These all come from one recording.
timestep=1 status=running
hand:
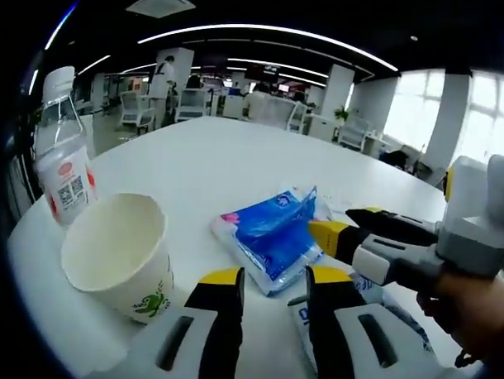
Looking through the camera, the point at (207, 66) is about 286.9cm away.
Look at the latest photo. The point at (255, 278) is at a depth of 13.9cm.
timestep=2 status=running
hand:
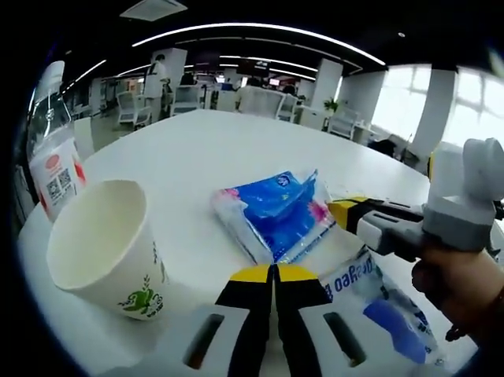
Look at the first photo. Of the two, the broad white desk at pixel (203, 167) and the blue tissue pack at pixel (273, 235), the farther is the broad white desk.
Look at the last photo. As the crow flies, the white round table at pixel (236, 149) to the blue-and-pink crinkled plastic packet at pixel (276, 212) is 22.1cm.
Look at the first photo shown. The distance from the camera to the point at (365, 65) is 325.8cm.
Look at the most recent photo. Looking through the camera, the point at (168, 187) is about 19.8cm away.
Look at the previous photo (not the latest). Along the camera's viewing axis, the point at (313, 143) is 67.8cm out.
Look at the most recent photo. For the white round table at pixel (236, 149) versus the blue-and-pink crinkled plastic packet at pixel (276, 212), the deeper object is the white round table.
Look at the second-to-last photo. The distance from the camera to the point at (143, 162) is 31.1cm.
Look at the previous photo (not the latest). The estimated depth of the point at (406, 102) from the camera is 226.8cm.
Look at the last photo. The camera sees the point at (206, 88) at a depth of 255.1cm.
